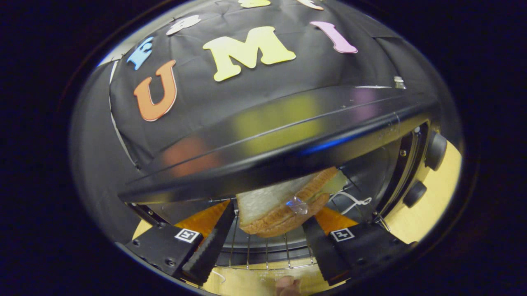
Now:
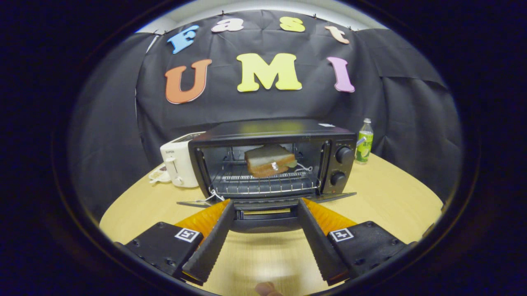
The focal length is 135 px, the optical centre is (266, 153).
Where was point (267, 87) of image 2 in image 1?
[252, 66]
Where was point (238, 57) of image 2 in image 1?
[204, 46]
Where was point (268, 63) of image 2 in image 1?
[243, 41]
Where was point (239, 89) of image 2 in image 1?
[216, 78]
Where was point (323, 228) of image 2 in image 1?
on the gripper
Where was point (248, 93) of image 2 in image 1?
[231, 80]
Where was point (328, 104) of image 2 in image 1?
[336, 68]
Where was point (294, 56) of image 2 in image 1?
[271, 27]
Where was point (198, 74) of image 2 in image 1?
[165, 79]
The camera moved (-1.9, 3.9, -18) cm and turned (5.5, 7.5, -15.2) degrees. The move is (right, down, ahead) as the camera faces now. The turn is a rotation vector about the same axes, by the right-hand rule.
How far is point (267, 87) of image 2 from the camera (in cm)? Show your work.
In image 1: (252, 66)
Lens distortion: too large to triangulate
Depth by eye ≈ 62.9 cm
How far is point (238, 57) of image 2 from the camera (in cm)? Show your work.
In image 1: (204, 46)
Lens distortion: too large to triangulate
Depth by eye ≈ 57.4 cm
